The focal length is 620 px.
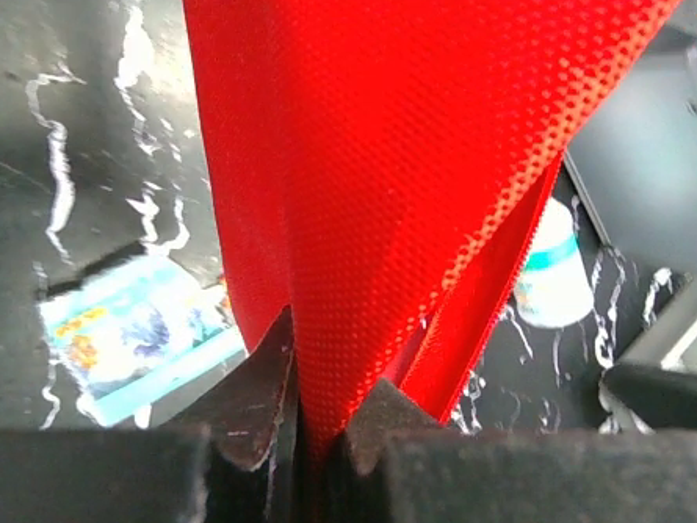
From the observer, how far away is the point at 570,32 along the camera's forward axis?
0.061 meters

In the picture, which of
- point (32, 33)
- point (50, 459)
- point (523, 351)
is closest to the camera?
point (50, 459)

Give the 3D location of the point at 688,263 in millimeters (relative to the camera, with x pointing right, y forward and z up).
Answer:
(208, 383, -1)

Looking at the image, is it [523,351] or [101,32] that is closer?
[101,32]

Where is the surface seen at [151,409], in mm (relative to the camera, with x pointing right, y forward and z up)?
(-100, 309, -75)

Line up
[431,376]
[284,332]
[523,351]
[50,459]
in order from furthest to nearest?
[523,351] → [431,376] → [284,332] → [50,459]

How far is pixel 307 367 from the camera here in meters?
0.082

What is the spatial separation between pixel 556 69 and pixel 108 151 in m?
0.251

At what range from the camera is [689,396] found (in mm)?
241

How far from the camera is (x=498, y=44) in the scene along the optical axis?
0.064 metres

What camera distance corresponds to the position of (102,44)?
264 millimetres

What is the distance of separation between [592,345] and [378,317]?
42.3cm

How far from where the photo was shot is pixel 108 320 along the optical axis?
27.6 cm

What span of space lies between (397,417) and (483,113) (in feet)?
0.134

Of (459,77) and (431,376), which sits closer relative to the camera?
(459,77)

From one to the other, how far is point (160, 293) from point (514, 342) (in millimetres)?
243

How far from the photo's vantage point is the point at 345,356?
0.254 ft

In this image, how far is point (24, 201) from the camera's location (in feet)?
0.860

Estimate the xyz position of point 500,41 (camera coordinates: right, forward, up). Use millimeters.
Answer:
(16, 64, 23)

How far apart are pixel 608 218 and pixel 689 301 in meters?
0.122

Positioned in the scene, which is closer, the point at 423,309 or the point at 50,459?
the point at 50,459

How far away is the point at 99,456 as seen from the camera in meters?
0.032
